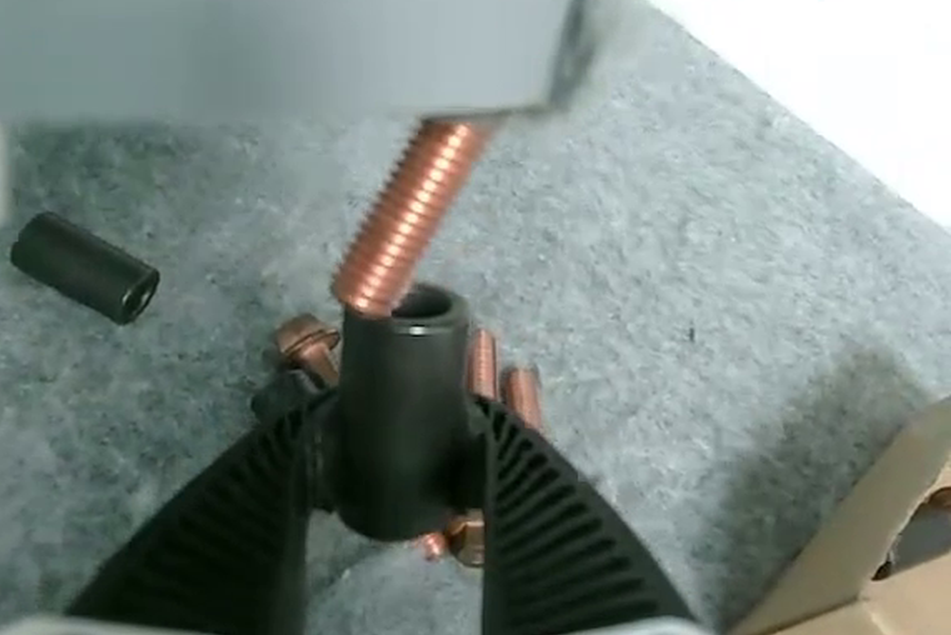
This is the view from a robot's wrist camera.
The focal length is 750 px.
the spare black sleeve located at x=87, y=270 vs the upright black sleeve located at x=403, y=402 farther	The spare black sleeve
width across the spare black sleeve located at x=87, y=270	18 millimetres
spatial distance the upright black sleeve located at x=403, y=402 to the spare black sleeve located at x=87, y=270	121 millimetres
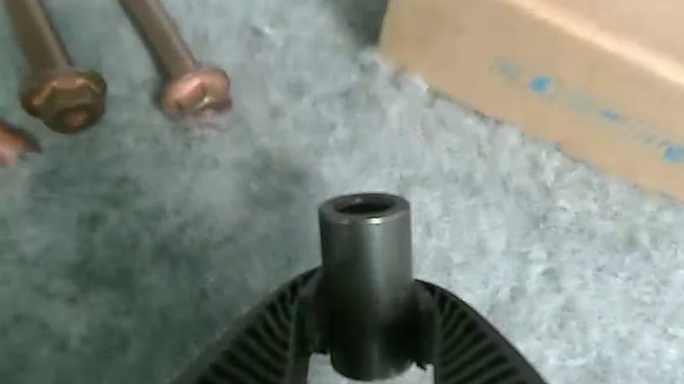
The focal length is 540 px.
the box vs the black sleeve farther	The box
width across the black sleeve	22 millimetres
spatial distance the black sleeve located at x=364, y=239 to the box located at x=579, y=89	76 millimetres
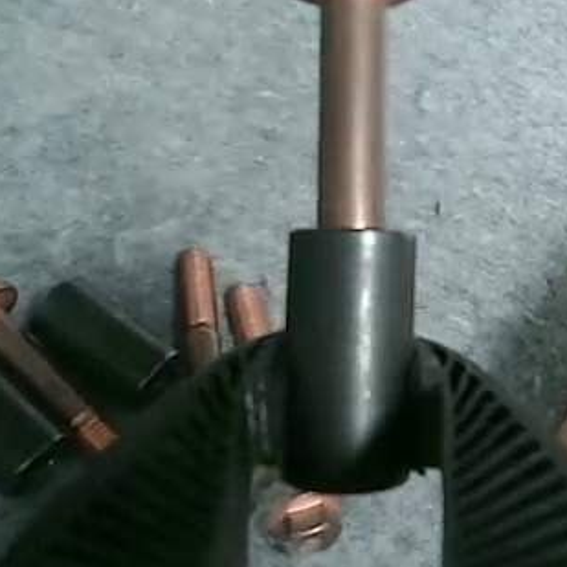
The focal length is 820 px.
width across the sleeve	17 millimetres
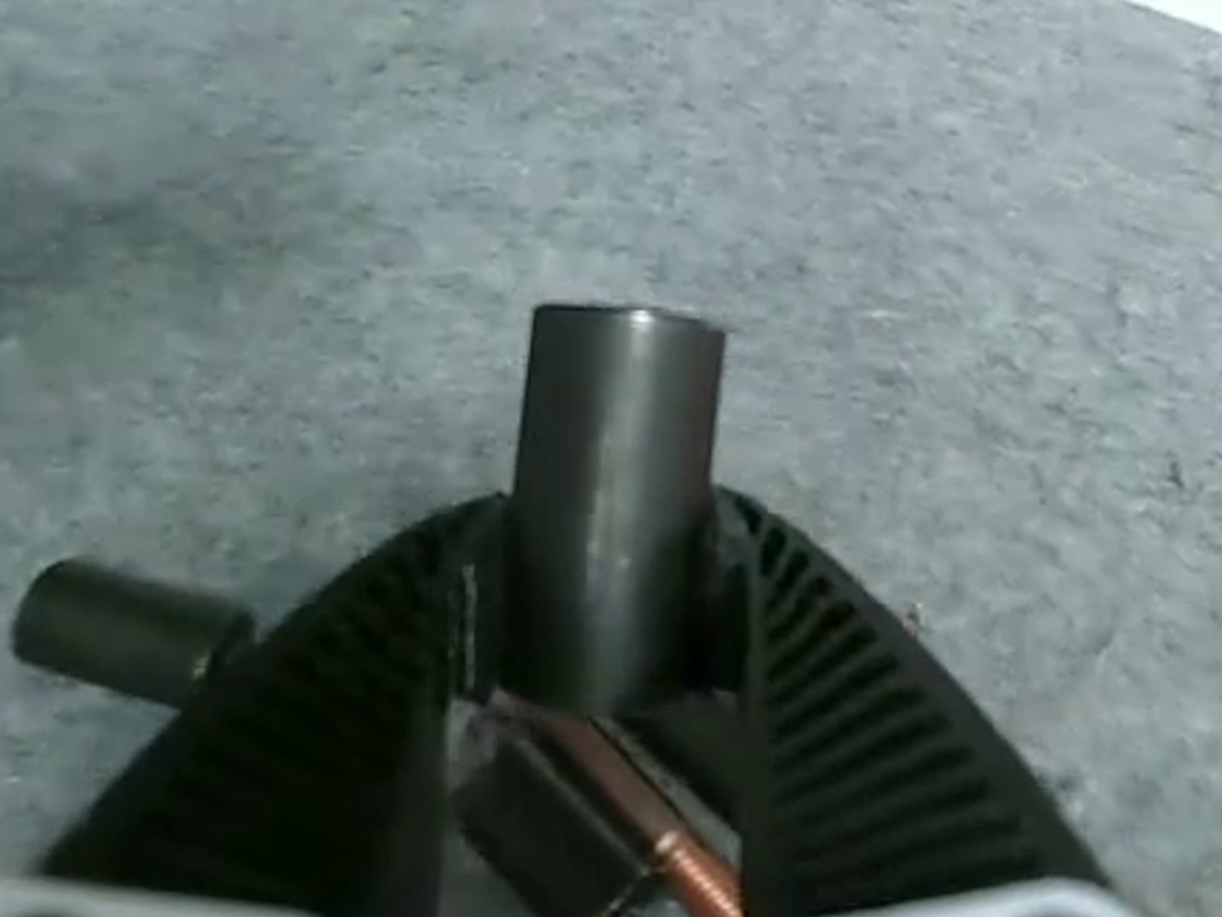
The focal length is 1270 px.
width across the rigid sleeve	19 millimetres
